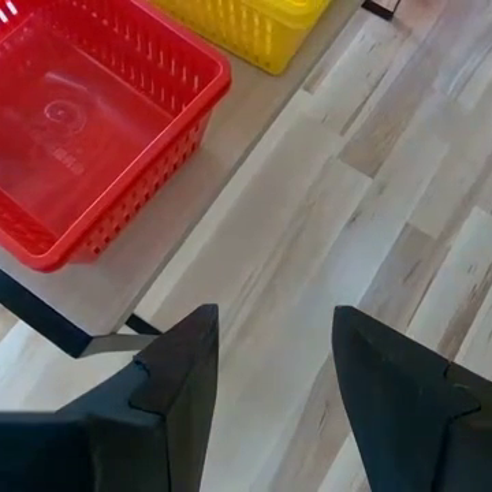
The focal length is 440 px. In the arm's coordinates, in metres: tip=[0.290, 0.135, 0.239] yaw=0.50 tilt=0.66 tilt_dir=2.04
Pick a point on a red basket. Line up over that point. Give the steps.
Red basket: at (37, 125)
Spot straight below the gripper: (250, 372)
Offset right in the picture ~ -0.121 m
Offset up in the picture ~ 0.123 m
Picture right, in the arm's axes = (cos(yaw), sin(yaw)) = (cos(0.50), sin(0.50)) = (0.878, 0.479)
Picture up, in the arm's axes = (-sin(yaw), cos(yaw)) = (-0.479, 0.878)
Move = offset right * picture right + offset up * picture up = -0.121 * (0.878, 0.479) + 0.123 * (-0.479, 0.878) = (-0.165, 0.050) m
Target = tip + move = (0.290, 0.135) + (-0.165, 0.050) = (0.125, 0.185) m
Length of the move = sqrt((-0.165)**2 + 0.050**2) = 0.172 m
Lined up to begin with (within 0.02 m)? 0.172 >= 0.02, so no
